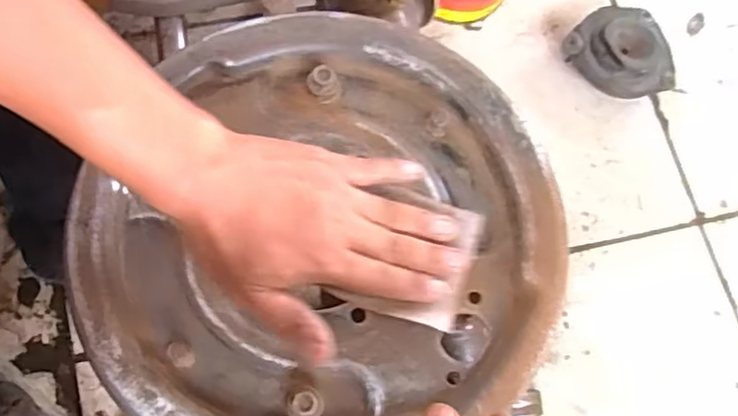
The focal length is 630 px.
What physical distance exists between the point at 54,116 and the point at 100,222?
0.323ft

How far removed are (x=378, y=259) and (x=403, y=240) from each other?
0.82 inches

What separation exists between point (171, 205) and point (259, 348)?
0.106 metres

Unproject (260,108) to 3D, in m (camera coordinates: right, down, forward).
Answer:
(-0.074, -0.065, 0.422)

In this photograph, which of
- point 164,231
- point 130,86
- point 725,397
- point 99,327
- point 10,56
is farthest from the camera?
point 725,397

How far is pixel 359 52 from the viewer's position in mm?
430

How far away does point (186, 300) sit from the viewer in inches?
14.74

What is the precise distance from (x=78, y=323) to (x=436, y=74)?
272mm

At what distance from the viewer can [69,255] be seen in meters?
0.361

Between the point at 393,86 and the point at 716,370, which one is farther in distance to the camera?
the point at 716,370

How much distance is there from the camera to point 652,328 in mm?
795

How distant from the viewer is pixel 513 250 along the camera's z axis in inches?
15.56

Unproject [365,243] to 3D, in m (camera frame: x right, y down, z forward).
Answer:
(-0.004, 0.021, 0.366)

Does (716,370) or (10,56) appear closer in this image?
(10,56)

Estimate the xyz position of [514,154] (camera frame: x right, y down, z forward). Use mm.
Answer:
(87, -31, 411)

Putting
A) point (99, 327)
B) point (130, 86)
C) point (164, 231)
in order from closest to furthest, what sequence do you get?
point (130, 86) < point (99, 327) < point (164, 231)

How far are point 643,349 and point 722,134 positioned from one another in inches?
12.52

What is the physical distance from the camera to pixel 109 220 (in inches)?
14.70

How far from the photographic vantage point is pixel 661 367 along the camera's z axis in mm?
781

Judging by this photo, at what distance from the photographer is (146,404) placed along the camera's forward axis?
1.103 ft

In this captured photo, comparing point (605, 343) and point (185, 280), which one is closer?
point (185, 280)

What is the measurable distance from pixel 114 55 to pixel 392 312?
8.13 inches

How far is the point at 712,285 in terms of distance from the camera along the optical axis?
82.7 centimetres
